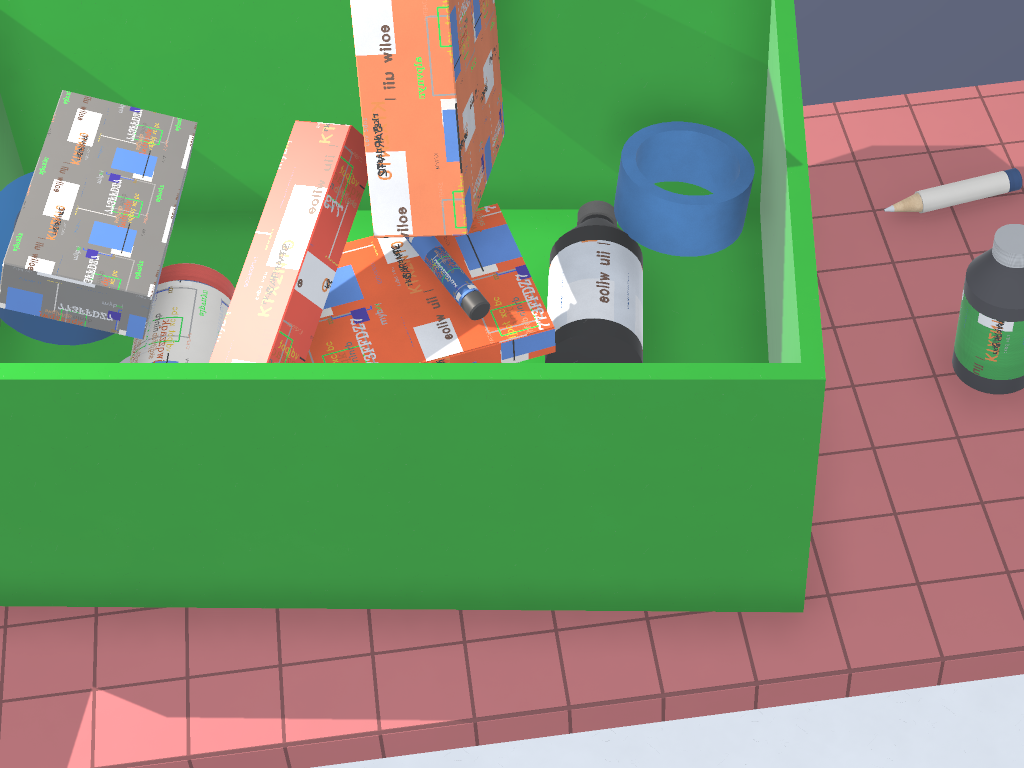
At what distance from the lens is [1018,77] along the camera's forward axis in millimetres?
1834

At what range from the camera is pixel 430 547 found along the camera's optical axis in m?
1.268

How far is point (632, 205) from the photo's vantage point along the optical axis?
144.2cm

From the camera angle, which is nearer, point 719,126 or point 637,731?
point 719,126

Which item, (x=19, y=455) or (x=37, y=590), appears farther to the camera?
(x=37, y=590)

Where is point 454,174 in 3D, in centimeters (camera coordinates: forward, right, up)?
(124.5, -3.6, 13.0)

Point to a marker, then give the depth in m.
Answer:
(451,276), 1.293 m

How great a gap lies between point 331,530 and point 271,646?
0.098 meters

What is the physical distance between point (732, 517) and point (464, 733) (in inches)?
8.56

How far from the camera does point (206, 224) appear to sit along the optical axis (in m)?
1.580

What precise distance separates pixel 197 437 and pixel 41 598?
0.679 feet

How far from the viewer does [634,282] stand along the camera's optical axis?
4.708 ft

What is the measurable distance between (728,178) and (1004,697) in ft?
3.127

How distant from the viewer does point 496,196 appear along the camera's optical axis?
156.6cm

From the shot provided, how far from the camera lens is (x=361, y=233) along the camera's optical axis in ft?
5.133

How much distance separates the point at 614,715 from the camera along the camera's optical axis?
1269 millimetres

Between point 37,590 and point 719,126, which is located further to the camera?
point 719,126

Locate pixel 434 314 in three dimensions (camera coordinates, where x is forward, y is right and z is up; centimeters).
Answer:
(129.4, -5.0, 4.5)
